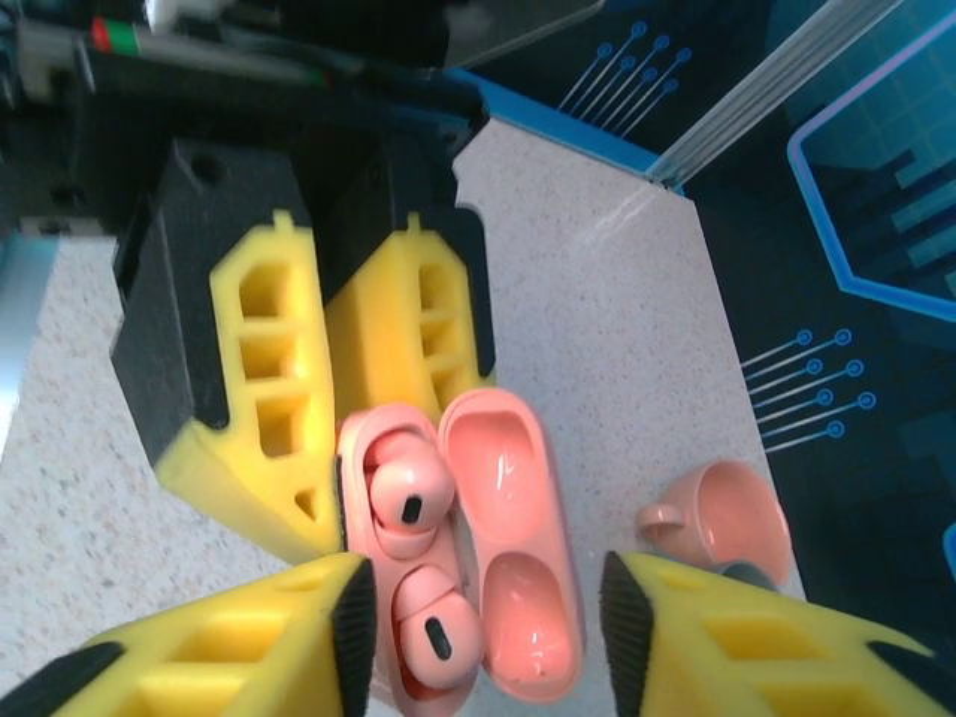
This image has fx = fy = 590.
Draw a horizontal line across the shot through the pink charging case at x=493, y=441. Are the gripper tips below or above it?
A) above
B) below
B)
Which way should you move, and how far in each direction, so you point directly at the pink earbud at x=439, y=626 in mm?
8 mm to the left, then 11 mm down.
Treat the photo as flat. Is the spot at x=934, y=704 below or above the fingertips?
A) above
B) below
B)
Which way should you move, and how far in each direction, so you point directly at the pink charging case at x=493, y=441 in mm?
1 mm to the right, then 12 mm up.
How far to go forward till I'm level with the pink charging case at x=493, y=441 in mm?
23 mm.
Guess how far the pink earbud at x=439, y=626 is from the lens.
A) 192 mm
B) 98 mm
B)
